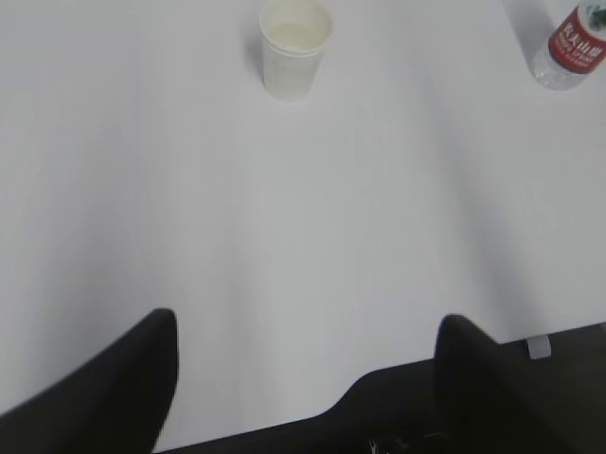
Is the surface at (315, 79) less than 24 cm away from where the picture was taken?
No

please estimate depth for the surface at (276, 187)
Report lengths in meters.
About 0.451 m

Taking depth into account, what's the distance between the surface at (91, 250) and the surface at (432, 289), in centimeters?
About 30.4 cm

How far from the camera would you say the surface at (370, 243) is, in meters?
About 0.439 m

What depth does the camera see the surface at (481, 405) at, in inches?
About 3.7 in

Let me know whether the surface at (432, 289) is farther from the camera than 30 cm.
Yes

